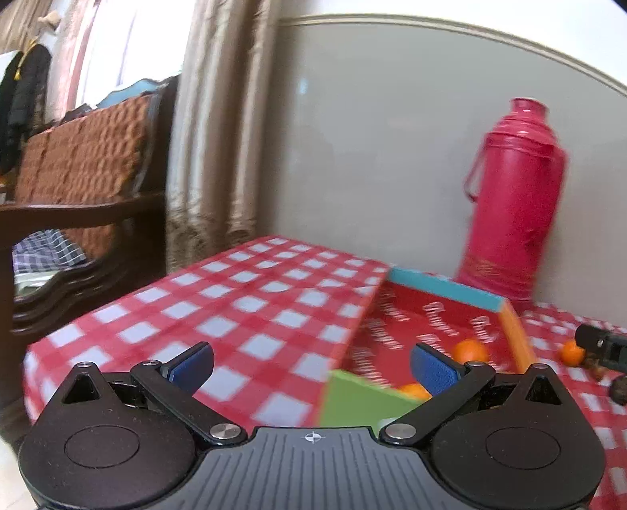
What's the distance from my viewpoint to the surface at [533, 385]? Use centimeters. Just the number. 7
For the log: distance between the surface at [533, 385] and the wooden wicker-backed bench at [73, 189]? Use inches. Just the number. 46
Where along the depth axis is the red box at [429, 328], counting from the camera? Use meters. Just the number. 0.36
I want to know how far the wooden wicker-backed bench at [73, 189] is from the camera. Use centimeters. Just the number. 77
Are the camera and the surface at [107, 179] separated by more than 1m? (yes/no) no
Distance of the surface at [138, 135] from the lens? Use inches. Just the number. 26
